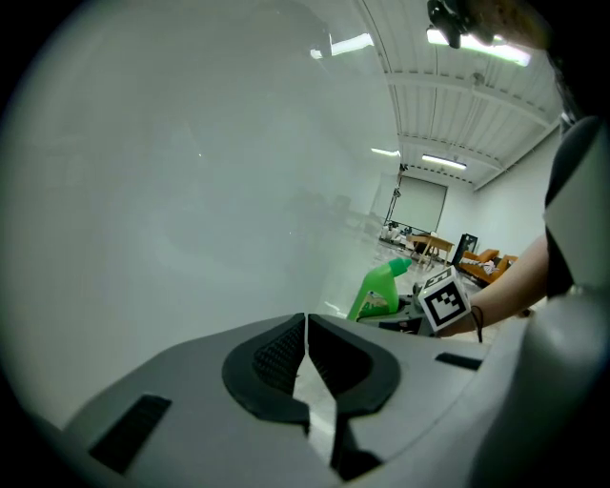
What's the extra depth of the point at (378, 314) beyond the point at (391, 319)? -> Approx. 0.041 meters.
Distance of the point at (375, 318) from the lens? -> Approx. 0.228 meters.
